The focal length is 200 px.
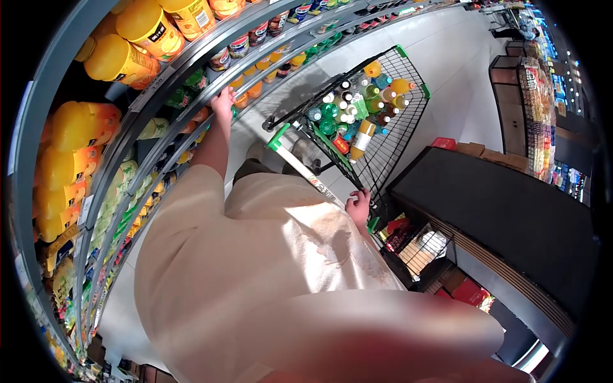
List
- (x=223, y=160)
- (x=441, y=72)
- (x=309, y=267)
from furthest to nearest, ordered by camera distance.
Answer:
(x=441, y=72) → (x=223, y=160) → (x=309, y=267)

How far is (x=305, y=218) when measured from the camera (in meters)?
0.343

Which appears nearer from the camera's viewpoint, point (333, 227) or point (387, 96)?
point (333, 227)

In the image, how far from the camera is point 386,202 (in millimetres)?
1993

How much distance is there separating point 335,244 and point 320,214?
2.64 inches

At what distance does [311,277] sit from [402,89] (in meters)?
1.173

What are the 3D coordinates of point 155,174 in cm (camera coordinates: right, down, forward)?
(-80.6, -10.7, 79.9)

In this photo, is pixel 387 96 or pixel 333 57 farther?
pixel 333 57

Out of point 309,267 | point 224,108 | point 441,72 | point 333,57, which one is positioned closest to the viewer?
point 309,267

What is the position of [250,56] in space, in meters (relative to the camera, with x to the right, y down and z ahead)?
(-0.177, -0.430, 0.477)

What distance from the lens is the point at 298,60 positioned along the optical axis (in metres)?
1.031

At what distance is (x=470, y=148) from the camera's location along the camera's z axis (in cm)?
168.0

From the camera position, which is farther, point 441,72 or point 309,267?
point 441,72

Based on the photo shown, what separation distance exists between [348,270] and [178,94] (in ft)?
1.783

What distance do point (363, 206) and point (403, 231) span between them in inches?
54.99

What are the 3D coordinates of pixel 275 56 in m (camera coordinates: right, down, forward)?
(-0.158, -0.684, 0.783)

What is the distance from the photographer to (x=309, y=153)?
1585mm

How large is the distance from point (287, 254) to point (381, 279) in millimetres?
169

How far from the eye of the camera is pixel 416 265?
1.282 metres

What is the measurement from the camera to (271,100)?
1.355 metres

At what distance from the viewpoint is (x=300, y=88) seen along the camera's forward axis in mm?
1402

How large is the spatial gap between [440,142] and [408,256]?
1.426m

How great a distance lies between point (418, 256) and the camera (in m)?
1.265
